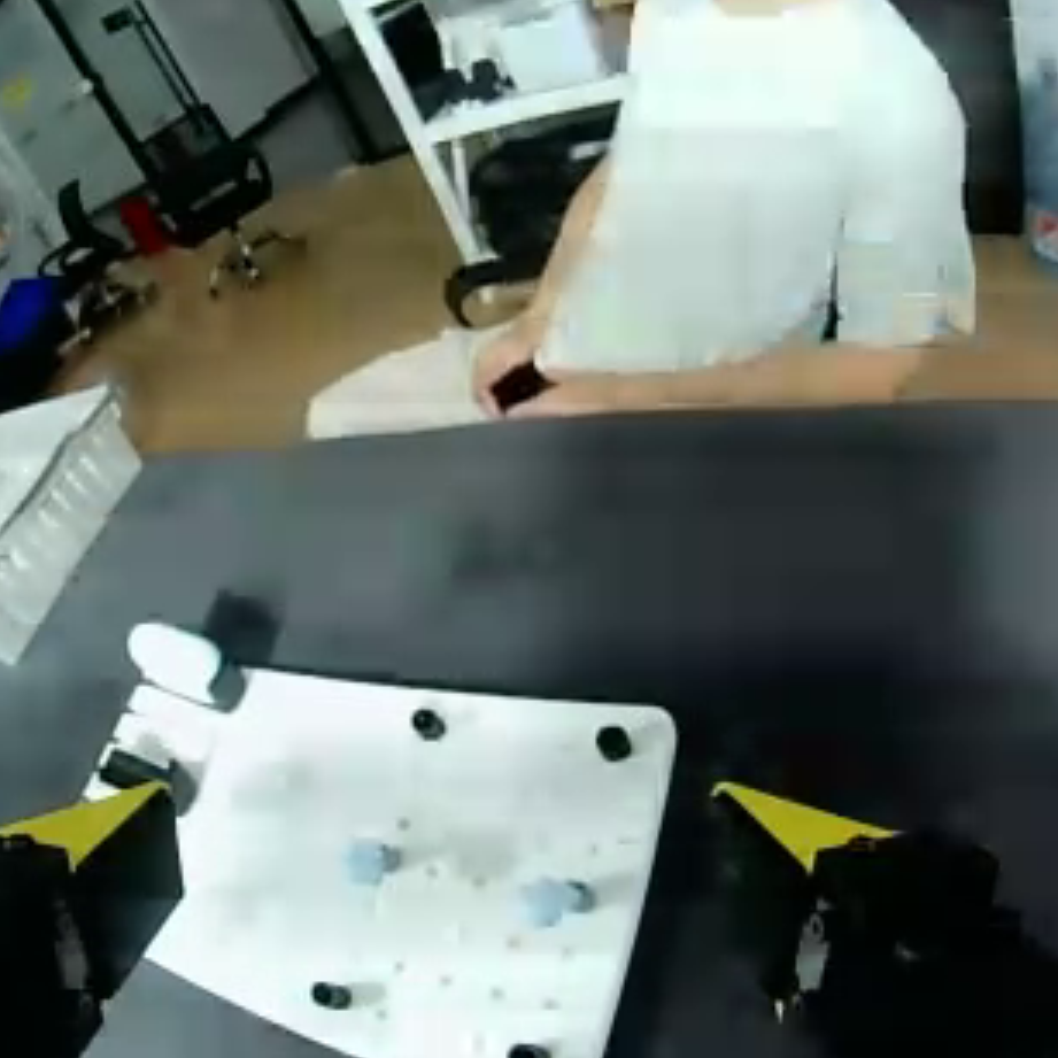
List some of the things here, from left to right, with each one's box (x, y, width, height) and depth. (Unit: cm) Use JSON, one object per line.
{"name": "black office chair", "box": [38, 179, 93, 110], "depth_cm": 369.6}
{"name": "black office chair", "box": [141, 107, 162, 189], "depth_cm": 279.0}
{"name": "light blue knob", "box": [345, 841, 58, 48], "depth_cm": 26.8}
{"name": "white metal shelf", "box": [424, 76, 203, 69], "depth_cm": 164.7}
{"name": "light blue knob", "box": [524, 879, 72, 51], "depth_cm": 23.4}

